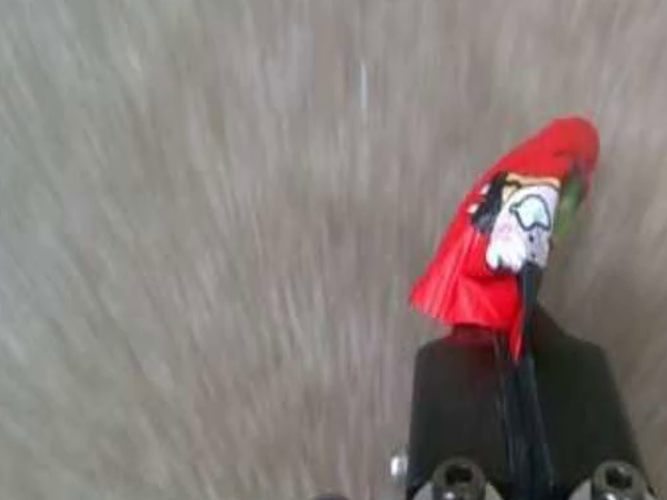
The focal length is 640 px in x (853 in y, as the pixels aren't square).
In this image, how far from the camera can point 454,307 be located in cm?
12.0

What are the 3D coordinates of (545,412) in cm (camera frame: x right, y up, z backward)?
(3.6, -2.0, -10.2)

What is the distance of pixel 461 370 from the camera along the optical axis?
0.114 meters

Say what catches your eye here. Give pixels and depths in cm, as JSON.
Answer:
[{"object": "small red wrapper", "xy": [510, 230], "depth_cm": 11.4}]

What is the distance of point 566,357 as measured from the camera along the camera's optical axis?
11.3cm

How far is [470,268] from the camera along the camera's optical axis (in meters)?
0.118

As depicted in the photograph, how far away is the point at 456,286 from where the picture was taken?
0.393 feet

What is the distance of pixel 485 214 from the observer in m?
0.117

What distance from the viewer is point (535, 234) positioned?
0.112 m

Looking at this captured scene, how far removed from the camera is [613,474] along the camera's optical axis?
8.8cm
